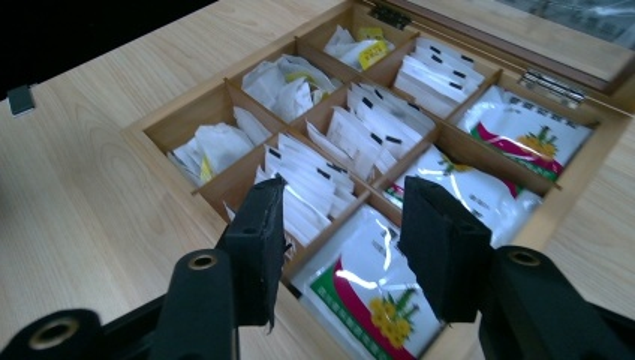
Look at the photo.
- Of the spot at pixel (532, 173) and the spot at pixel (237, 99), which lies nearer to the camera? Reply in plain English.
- Comparing the spot at pixel (532, 173) and the spot at pixel (237, 99), the smaller distance from the camera belongs to the spot at pixel (532, 173).
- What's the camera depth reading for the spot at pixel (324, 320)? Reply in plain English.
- The image puts the spot at pixel (324, 320) at a depth of 0.15 metres.
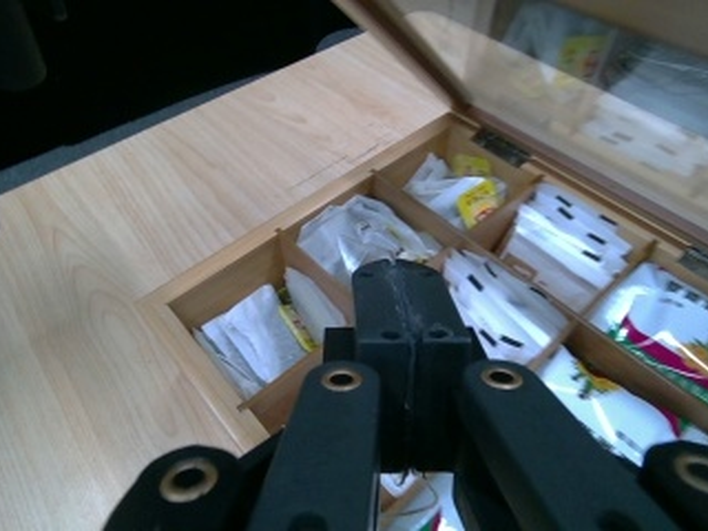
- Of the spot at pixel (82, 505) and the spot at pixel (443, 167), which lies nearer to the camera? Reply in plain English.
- Comparing the spot at pixel (82, 505) and the spot at pixel (443, 167), the smaller distance from the camera belongs to the spot at pixel (82, 505).
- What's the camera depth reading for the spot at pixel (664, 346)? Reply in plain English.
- The image puts the spot at pixel (664, 346) at a depth of 0.22 metres.
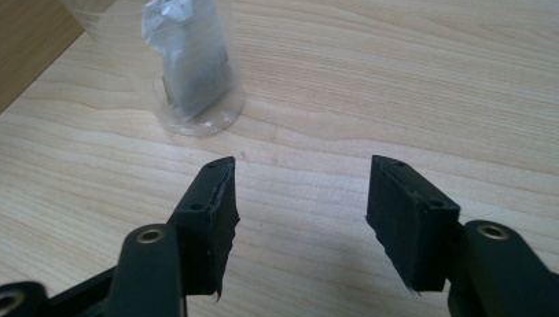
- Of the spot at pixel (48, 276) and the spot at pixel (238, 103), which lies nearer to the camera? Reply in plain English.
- Comparing the spot at pixel (48, 276) and the spot at pixel (238, 103), the smaller distance from the camera belongs to the spot at pixel (48, 276).
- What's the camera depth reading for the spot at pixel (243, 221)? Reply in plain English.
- The image puts the spot at pixel (243, 221) at a depth of 0.13 metres.
